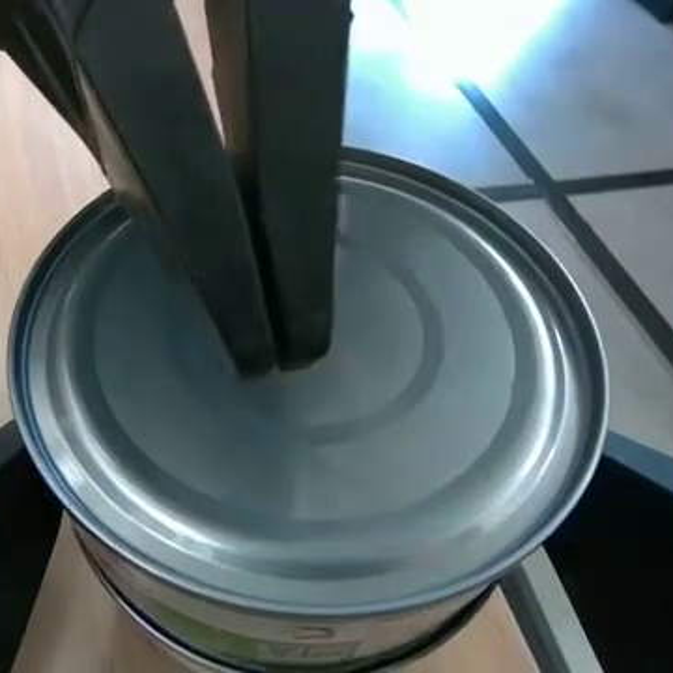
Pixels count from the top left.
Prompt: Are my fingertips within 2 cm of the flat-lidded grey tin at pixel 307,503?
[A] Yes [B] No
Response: B

